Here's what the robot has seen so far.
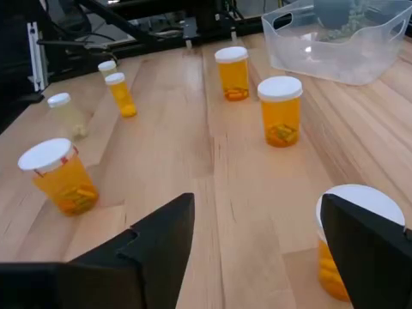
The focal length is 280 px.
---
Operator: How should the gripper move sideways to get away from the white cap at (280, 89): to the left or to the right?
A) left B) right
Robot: A
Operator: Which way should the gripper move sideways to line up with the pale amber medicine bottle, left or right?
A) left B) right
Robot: A
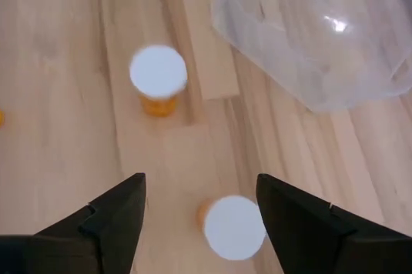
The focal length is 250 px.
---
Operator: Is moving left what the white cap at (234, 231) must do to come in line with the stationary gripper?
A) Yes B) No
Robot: A
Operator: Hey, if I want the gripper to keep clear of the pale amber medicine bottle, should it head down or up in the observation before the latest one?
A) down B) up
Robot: A
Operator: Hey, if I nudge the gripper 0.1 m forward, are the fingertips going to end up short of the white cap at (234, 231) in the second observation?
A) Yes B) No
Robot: B
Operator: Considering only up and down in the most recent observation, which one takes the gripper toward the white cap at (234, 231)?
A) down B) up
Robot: A
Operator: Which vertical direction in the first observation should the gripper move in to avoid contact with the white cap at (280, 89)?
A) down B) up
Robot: A
